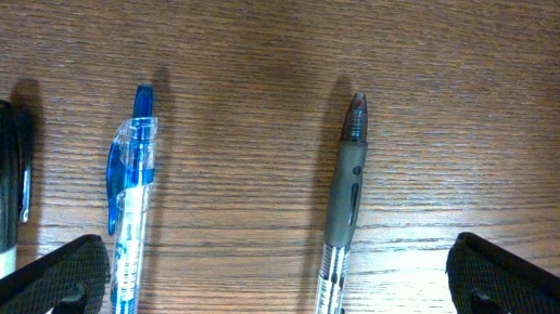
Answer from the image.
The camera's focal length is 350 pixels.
Is the grey pen at [346, 193] inside the sphere of radius 1 inch centered on the gripper fingertips?
A: Yes B: No
-> B
The grey pen at [346, 193] doesn't move. Which way, right or left, does the blue pen at [131, 193] need to travel in the image to reach it?
A: right B: left
-> A
If we drive the gripper forward 2 inches, do the fingertips go past the point where they'd be even with the blue pen at [131, 193]?
A: No B: Yes
-> B
